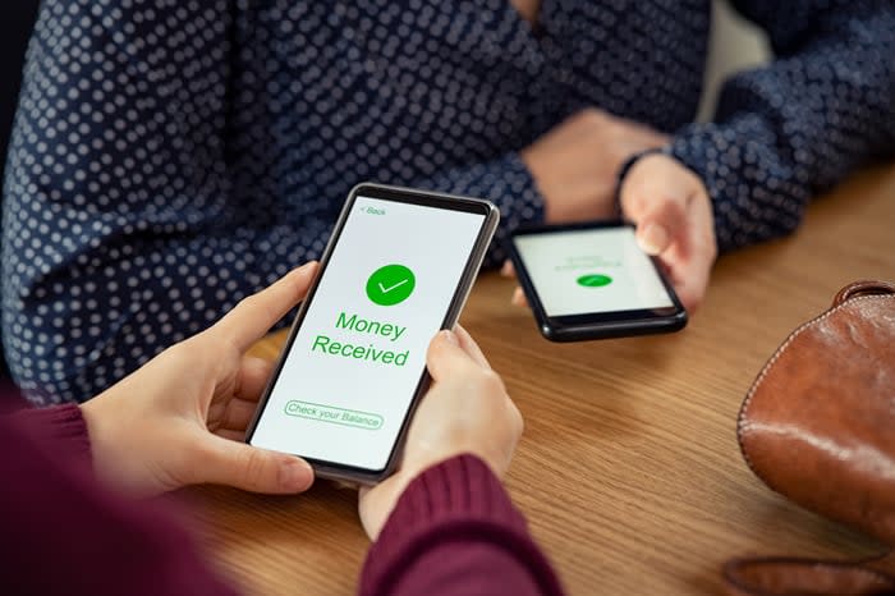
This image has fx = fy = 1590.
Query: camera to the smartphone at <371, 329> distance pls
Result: 76.1 cm or so.
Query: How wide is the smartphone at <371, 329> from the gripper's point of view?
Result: Probably around 6.3 cm.
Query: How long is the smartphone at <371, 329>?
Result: Roughly 14.2 cm at its longest.
